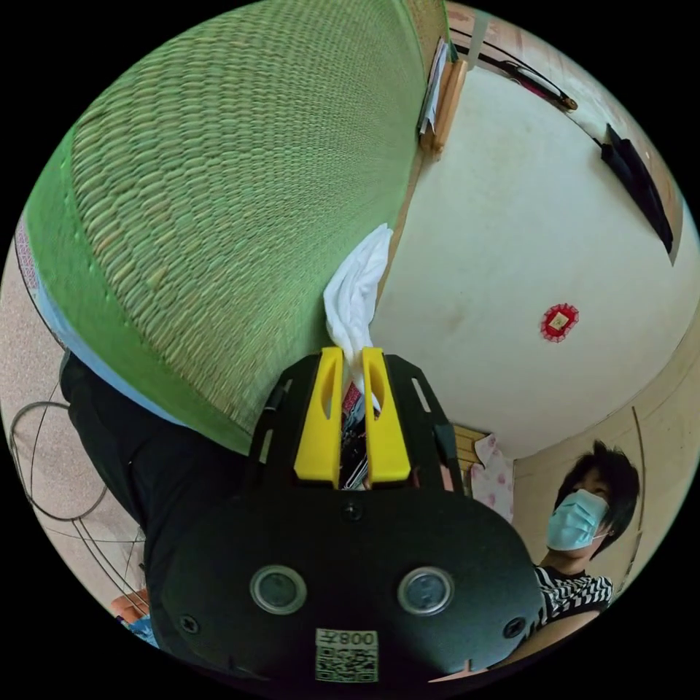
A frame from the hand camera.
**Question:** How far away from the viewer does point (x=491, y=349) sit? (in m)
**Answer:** Maybe 1.23 m.

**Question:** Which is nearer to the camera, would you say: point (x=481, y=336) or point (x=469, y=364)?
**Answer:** The closer one is point (x=481, y=336).

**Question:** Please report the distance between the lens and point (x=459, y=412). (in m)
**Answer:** The camera is 1.90 m from point (x=459, y=412).

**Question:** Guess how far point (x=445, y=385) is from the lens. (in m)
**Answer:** Estimated at 1.67 m.

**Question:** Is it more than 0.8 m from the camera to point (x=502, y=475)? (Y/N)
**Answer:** Y.

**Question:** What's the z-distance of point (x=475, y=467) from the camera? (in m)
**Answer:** About 1.78 m from the camera.

